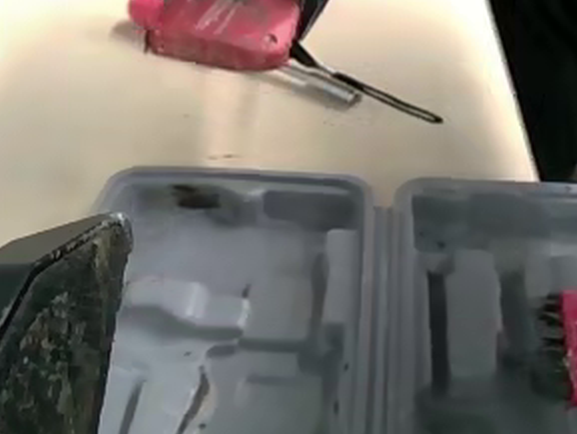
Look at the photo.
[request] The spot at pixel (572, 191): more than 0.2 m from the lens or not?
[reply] yes
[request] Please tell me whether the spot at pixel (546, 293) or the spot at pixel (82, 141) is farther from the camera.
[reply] the spot at pixel (82, 141)
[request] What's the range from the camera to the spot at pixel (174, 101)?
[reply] 0.409 m
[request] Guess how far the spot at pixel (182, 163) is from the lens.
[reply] 0.372 m
